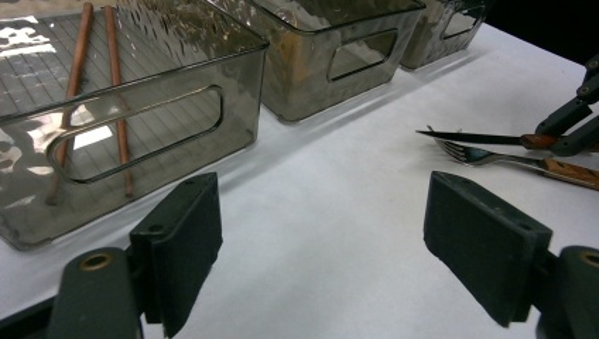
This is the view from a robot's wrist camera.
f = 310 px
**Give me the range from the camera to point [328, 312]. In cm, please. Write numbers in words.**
fifteen centimetres

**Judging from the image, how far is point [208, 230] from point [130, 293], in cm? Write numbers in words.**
three centimetres

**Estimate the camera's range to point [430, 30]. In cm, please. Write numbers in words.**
thirty-one centimetres

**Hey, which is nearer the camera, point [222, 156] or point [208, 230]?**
point [208, 230]

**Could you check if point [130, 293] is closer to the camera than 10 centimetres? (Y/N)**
Y

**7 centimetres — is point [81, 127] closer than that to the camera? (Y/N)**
N

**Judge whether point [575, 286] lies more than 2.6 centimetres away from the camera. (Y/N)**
Y

